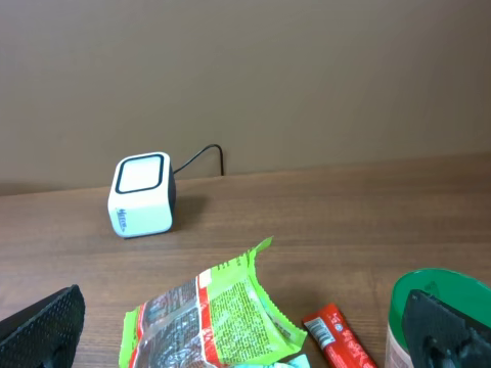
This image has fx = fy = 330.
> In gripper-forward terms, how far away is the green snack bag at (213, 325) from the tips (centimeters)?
The green snack bag at (213, 325) is 11.2 cm ahead.
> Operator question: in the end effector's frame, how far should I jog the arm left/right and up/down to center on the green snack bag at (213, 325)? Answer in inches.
In the gripper's own frame, pointing the fingers straight at the green snack bag at (213, 325) calls for a shift of 0.9 in to the left and 5.2 in down.
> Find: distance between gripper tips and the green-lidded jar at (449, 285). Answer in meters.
Roughly 0.184 m.
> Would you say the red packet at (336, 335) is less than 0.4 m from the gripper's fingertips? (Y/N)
Y
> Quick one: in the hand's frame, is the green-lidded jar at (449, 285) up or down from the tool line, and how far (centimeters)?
The up/down move of the end effector in its own frame that lines it up with the green-lidded jar at (449, 285) is 7.9 cm down.
